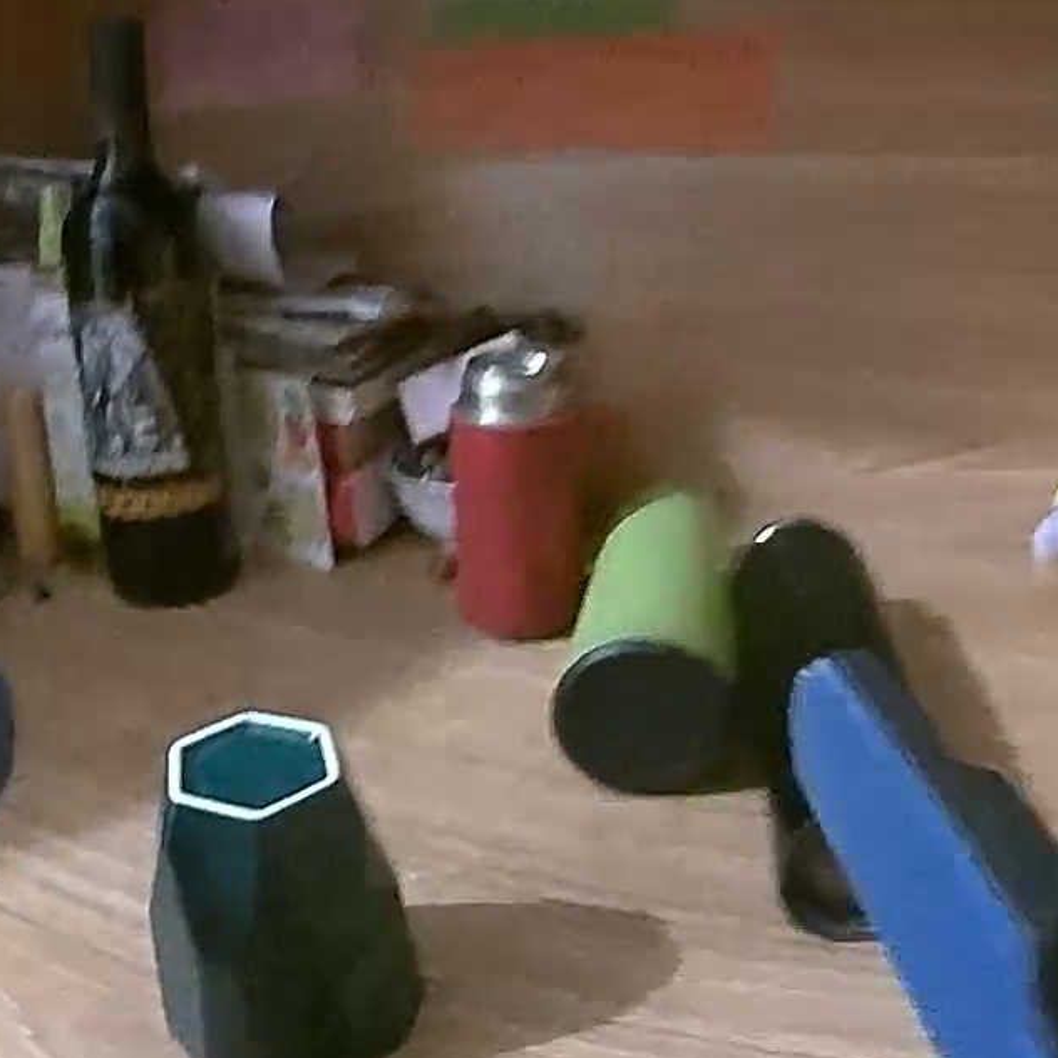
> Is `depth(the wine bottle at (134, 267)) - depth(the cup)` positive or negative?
positive
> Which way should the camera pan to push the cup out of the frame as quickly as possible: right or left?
right
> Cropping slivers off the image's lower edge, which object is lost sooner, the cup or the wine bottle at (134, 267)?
the cup
